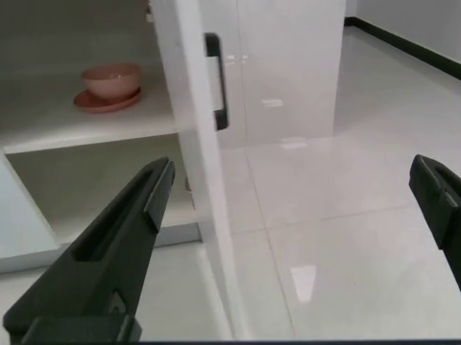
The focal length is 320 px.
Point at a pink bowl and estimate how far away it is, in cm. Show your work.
Pixel: (111, 80)
Endpoints: (87, 85), (140, 76)
Apparent span = √((140 - 87)² + (85 - 76)²) = 54 px
Actual span ≈ 12.7 cm
Depth = focal length × actual span / apparent span = 320 × 12.7 / 54 = 75.3 cm
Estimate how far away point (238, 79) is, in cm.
125.3
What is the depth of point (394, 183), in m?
1.155
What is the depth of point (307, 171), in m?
1.220
